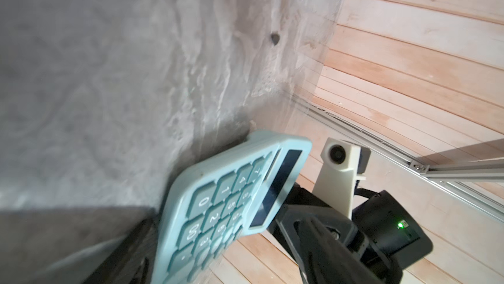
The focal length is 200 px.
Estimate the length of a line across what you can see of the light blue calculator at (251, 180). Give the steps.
Actual size ≈ 11.1 cm
Edge pixels: (157, 248), (308, 140)
Size in pixels = sqrt((308 - 157)^2 + (248 - 140)^2) = 186 px
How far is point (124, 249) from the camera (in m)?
0.07
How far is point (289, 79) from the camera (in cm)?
19.9
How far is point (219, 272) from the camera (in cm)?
69.1
